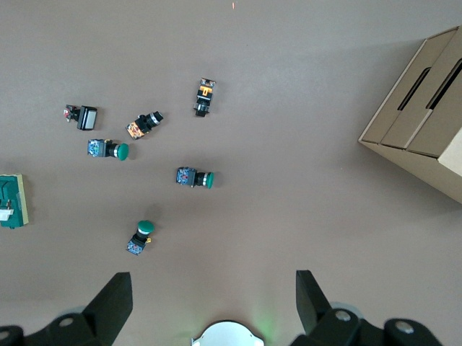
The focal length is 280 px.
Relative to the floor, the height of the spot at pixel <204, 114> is 0.019m.
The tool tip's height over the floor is 0.472m.
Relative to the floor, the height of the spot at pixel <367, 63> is 0.000m.
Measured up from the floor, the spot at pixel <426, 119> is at 0.174m.
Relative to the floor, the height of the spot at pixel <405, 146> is 0.169m.
